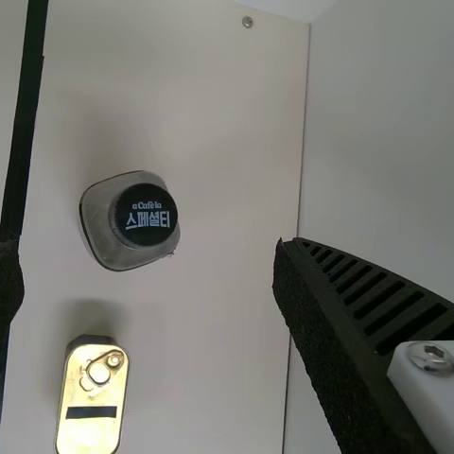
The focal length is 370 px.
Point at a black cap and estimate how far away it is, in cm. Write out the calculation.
Position in the image: (143, 213)
Edge pixels: (112, 215), (177, 215)
Apparent span = 177 - 112 = 65 px
Real span ≈ 3.9 cm
Distance from the camera = focal length × real span / apparent span = 370 × 3.9 / 65 = 22.2 cm
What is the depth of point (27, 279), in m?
0.350
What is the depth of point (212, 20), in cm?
41.9
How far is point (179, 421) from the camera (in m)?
0.384
